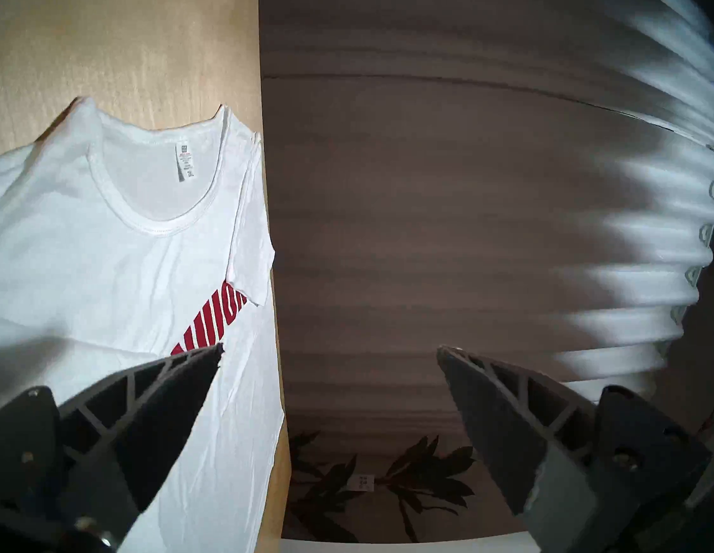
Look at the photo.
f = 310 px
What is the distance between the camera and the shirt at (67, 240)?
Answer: Looks like 12.6 cm.
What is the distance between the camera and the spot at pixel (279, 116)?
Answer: Looks like 91.5 cm.
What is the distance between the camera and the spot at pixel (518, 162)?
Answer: Looks like 100.5 cm.
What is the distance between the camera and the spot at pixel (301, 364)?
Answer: Looks like 135.6 cm.
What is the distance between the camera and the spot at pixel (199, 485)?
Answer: Looks like 27.9 cm.
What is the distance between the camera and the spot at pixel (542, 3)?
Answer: Looks like 77.5 cm.
